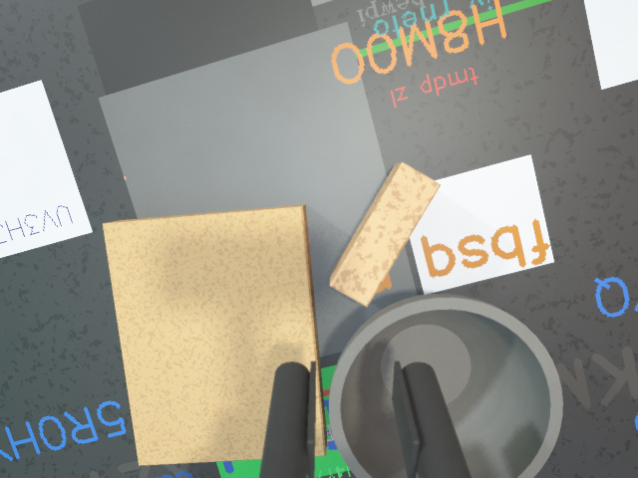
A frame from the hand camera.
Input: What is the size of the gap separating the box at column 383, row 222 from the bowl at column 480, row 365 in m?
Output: roughly 0.004 metres
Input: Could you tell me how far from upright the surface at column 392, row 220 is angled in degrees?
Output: roughly 90°
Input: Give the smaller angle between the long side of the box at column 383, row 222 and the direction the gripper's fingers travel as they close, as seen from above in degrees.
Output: roughly 60°
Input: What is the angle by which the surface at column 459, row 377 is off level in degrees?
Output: roughly 0°
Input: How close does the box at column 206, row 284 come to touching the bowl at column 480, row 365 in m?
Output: roughly 0.011 metres
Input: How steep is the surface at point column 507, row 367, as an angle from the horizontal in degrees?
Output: roughly 60°
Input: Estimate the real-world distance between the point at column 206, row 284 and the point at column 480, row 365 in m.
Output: roughly 0.122 metres
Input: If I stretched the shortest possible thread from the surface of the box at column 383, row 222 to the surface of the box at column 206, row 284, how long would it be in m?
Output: roughly 0.008 metres
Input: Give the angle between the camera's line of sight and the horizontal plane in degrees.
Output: roughly 82°
